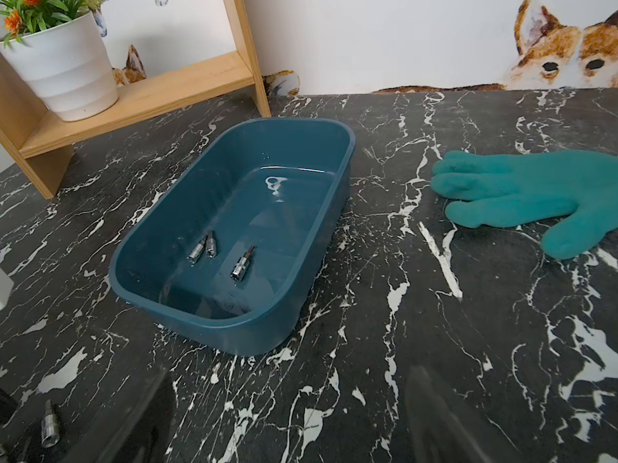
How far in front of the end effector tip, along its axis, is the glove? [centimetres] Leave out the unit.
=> 19.5
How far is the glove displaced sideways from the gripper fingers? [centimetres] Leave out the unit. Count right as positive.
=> 26.1
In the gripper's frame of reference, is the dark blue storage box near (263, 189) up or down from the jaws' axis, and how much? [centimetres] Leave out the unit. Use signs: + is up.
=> -8.6
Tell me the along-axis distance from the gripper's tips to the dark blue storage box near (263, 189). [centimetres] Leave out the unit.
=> 30.3
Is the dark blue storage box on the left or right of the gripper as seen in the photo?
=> left
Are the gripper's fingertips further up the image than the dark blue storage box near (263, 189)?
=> no
